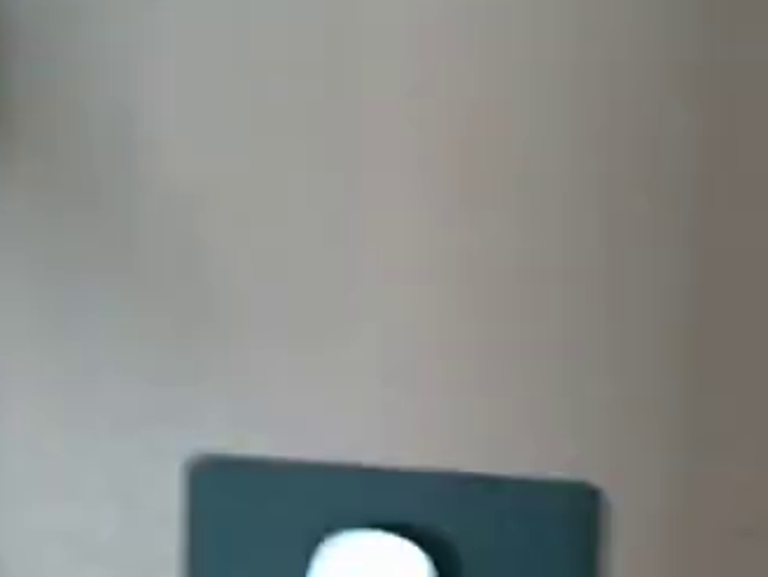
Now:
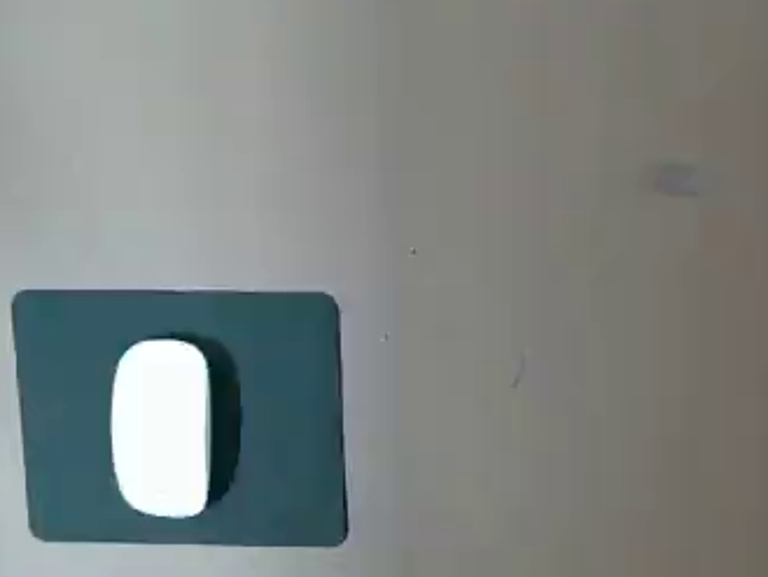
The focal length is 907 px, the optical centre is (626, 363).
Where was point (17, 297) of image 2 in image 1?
[195, 463]
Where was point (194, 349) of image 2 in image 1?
[416, 547]
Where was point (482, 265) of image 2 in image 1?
out of view
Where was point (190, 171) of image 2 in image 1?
[426, 316]
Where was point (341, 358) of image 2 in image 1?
[603, 567]
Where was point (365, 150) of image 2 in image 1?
[655, 300]
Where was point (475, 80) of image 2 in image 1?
out of view
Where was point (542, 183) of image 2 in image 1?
out of view
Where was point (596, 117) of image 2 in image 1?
out of view
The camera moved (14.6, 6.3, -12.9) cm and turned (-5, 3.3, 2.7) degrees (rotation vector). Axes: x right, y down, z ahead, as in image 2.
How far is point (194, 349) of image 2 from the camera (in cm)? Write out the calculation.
Same point in image 1: (416, 547)
Lens distortion: small
With the camera's turn undone = (416, 547) rotated by (5, -3.3, -2.7) degrees = (371, 479)
Parallax in x = 371 - 194 = 177 px
Pixels from centre = 371 - 626 = -255 px
Depth = (focal length * move right - pixels from centre * move ahead) / parallax = (907 * 14.6 - (-255) * (-12.9)) / 177 = (13242.2 - 3289.5) / 177 = 9952.7 / 177 = 56.2 cm
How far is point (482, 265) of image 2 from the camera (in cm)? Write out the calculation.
Same point in image 1: out of view, so can't triangulate
Estimated depth ~ 55.7 cm
